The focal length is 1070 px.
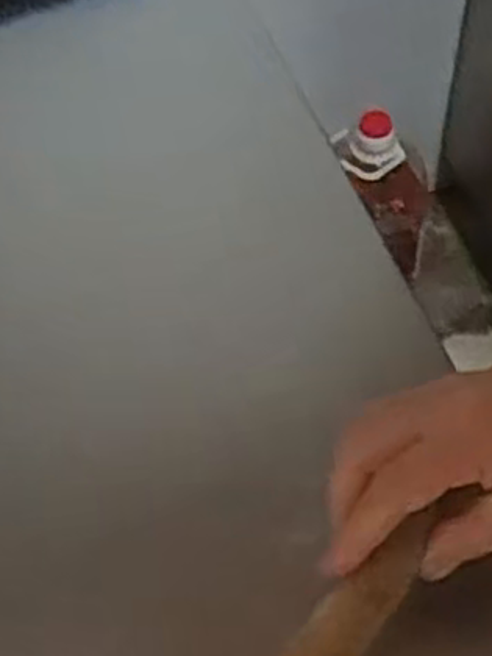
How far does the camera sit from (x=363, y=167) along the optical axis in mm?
1509

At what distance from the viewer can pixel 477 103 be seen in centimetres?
167.6

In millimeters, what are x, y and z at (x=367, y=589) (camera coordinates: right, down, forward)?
(49, 105, 439)

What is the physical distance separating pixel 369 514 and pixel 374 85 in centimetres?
123.4

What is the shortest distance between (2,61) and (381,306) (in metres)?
0.399

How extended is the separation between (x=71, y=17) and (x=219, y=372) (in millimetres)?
359

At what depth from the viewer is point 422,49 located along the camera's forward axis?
1.548 metres

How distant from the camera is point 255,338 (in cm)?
68.6

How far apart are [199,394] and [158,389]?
0.026 meters

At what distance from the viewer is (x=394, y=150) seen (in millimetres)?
1524

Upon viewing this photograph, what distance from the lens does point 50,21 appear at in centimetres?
86.3

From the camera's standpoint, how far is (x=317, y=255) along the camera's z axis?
26.38 inches

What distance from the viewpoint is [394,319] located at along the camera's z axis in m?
0.683

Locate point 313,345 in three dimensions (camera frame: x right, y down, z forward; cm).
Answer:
(4.3, 1.1, 69.0)

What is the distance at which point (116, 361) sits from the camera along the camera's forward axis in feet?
2.235

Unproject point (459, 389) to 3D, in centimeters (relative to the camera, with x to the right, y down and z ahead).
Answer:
(9.0, 2.6, 45.3)
